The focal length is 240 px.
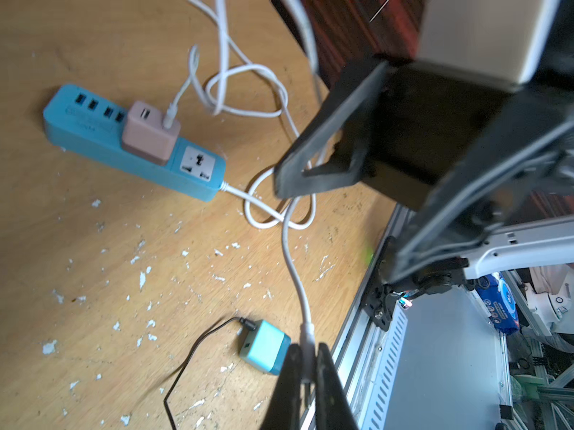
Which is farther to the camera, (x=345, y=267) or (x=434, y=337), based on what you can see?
(x=434, y=337)

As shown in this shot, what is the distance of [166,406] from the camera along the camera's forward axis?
22.0cm

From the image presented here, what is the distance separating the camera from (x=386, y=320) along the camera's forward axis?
1.382 ft

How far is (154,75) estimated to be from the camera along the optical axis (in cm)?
33.4

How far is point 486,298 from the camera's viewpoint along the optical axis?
2.319ft

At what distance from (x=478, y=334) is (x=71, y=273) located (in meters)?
0.895

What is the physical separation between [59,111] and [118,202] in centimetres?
8.5

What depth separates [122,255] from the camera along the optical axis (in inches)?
9.53

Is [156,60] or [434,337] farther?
[434,337]

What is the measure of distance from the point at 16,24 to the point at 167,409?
381 mm

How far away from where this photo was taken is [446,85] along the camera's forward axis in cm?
10.5

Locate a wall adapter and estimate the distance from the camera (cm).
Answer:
[149,130], 22.4 cm

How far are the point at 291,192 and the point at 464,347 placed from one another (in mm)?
717

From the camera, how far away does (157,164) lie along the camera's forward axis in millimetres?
260

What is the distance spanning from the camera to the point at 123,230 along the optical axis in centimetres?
25.0

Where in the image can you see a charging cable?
(295, 268)

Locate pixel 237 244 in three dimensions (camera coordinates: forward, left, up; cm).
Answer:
(31.6, 6.2, -3.6)

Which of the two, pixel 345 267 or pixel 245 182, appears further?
pixel 345 267

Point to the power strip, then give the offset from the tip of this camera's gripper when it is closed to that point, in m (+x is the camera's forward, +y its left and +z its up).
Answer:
(99, 130), offset (0.147, 0.182, 0.126)

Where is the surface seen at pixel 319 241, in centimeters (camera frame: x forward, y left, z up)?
(40.8, -5.8, -4.3)
